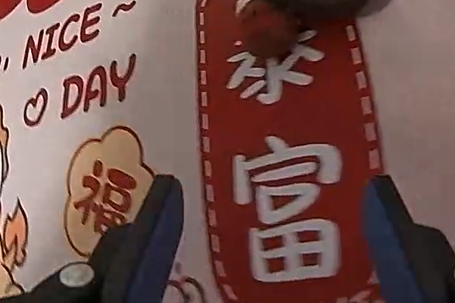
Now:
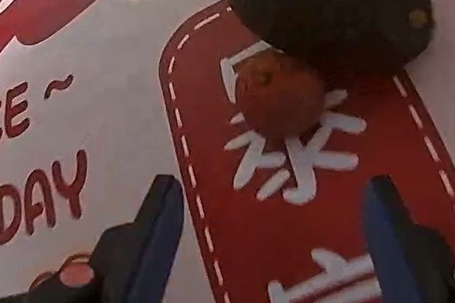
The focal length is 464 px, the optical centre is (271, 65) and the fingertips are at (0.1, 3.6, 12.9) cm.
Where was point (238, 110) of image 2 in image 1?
[240, 37]
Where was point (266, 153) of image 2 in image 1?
[253, 67]
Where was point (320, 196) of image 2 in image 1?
[282, 100]
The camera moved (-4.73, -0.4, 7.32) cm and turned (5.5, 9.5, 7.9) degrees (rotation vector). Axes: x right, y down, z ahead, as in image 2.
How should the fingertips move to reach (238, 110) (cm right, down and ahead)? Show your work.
Match in image 1: (240, 37)
Lens distortion: small
With the camera's turn undone = (240, 37) rotated by (-5.5, -9.5, -7.9) degrees = (161, 91)
Shift in x = 161 - 238 = -77 px
Pixels from centre = 161 - 271 = -110 px
Depth = (focal length * move right - pixels from centre * move ahead) / shift = (464 * (-4.73) - (-110) * 7.32) / (-77) = (-2194.72 - (-805.2)) / (-77) = -1389.52 / (-77) = 18.0 cm
Right of the camera = (x - centre x) * depth / focal length = (238 - 271) * 18.0 / 464 = -1.3 cm
Down from the camera = (y - centre y) * depth / focal length = (110 - 65) * 18.0 / 464 = 1.7 cm
Offset = (right, down, depth) - fingertips = (-1.3, 1.7, 18.0) - (0.1, 3.6, 12.9) = (-1.4, -1.9, 5.1) cm
Between the fingers? no
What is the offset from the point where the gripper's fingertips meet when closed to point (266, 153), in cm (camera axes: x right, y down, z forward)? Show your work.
Match in image 1: (253, 67)
Lens distortion: small
With the camera's turn undone = (253, 67) rotated by (-5.5, -9.5, -7.9) degrees = (178, 120)
Shift in x = 178 - 266 = -88 px
Pixels from centre = 178 - 271 = -93 px
Depth = (focal length * move right - pixels from centre * move ahead) / shift = (464 * (-4.73) - (-93) * 7.32) / (-88) = (-2194.72 - (-680.76)) / (-88) = -1513.96 / (-88) = 17.2 cm
Right of the camera = (x - centre x) * depth / focal length = (266 - 271) * 17.2 / 464 = -0.2 cm
Down from the camera = (y - centre y) * depth / focal length = (153 - 65) * 17.2 / 464 = 3.3 cm
Offset = (right, down, depth) - fingertips = (-0.2, 3.3, 17.2) - (0.1, 3.6, 12.9) = (-0.3, -0.3, 4.3) cm
Between the fingers? no
